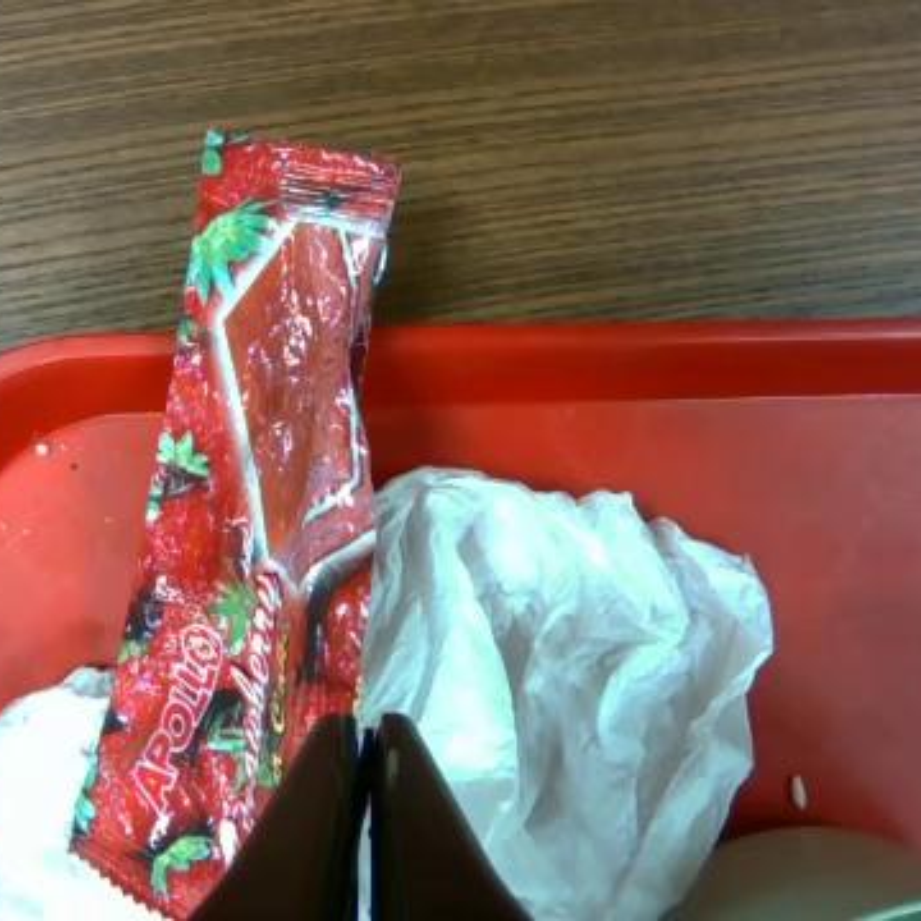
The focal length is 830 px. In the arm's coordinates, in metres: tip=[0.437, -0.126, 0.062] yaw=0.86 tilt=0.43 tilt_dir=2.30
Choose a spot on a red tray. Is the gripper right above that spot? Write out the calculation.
Red tray: pixel (891, 456)
Going straight down, the gripper lands at: (352, 680)
Offset right in the image ≈ 0.113 m
Offset up in the image ≈ 0.034 m
Image right, in the arm's axes = (cos(yaw), sin(yaw)) = (cos(0.86), sin(0.86)) = (0.652, 0.758)
Image up, in the arm's axes = (-sin(yaw), cos(yaw)) = (-0.758, 0.652)
Move = offset right · image right + offset up · image up = 0.113 · (0.652, 0.758) + 0.034 · (-0.758, 0.652) = (0.048, 0.108) m
Goal = tip + move = (0.437, -0.126) + (0.048, 0.108) = (0.485, -0.018) m
Distance to move = √(0.048² + 0.108²) = 0.118 m
Lined up (within 0.02 m)? 0.118 ≥ 0.02, so no
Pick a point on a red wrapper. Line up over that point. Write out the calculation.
Red wrapper: pixel (236, 669)
Going straight down, the gripper lands at: (352, 680)
Offset right in the image ≈ -0.017 m
Offset up in the image ≈ 0.000 m
Image right, in the arm's axes = (cos(yaw), sin(yaw)) = (cos(0.86), sin(0.86)) = (0.652, 0.758)
Image up, in the arm's axes = (-sin(yaw), cos(yaw)) = (-0.758, 0.652)
Move = offset right · image right + offset up · image up = -0.017 · (0.652, 0.758) + 0.000 · (-0.758, 0.652) = (-0.011, -0.013) m
Goal = tip + move = (0.437, -0.126) + (-0.011, -0.013) = (0.426, -0.139) m
Distance to move = √((-0.011)² + (-0.013)²) = 0.017 m
Already lined up (within 0.02 m)? 0.017 < 0.02, so yes
